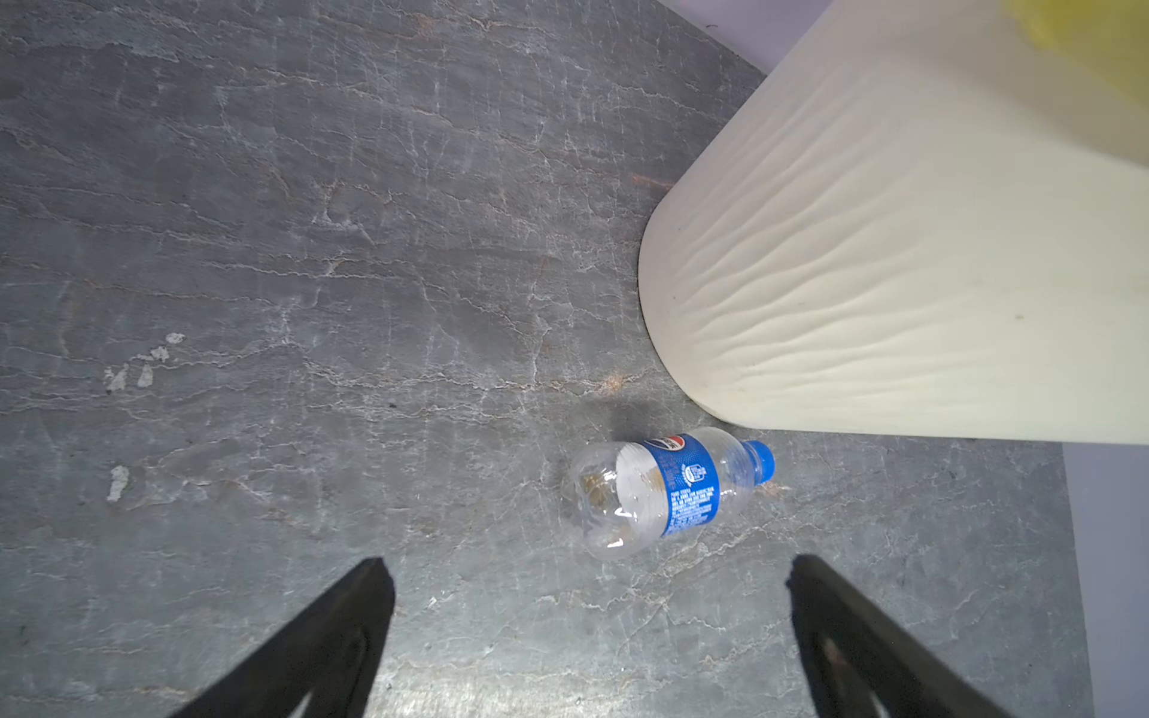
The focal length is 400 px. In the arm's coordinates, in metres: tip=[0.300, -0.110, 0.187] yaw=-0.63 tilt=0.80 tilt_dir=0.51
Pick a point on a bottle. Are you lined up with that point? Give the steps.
Bottle: pixel (656, 487)
Where the gripper would land if it went straight down: (464, 509)
Gap right in the image ≈ 0.098 m
Gap up in the image ≈ 0.013 m
Image right, in the arm's axes = (cos(yaw), sin(yaw)) = (cos(-0.63), sin(-0.63)) = (0.808, -0.589)
Image up, in the arm's axes = (-sin(yaw), cos(yaw)) = (0.589, 0.808)
Move = gap right × image right + gap up × image up = 0.098 × (0.808, -0.589) + 0.013 × (0.589, 0.808) = (0.087, -0.047) m
New position = tip + move = (0.300, -0.110) + (0.087, -0.047) = (0.387, -0.157) m
Distance to move = √(0.087² + (-0.047)²) = 0.099 m
Lined up (within 0.02 m)? 0.099 ≥ 0.02, so no
